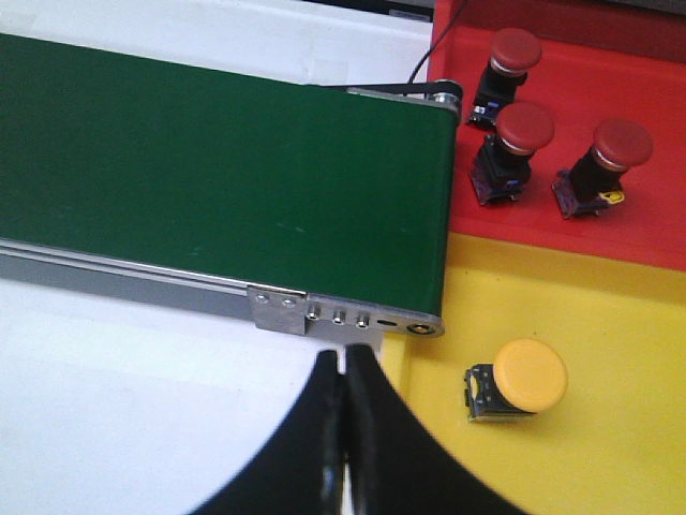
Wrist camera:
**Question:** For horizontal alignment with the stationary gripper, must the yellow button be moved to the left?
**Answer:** Yes.

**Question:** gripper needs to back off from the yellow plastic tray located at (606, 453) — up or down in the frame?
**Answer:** up

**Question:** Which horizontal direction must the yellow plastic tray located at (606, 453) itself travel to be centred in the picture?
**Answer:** left

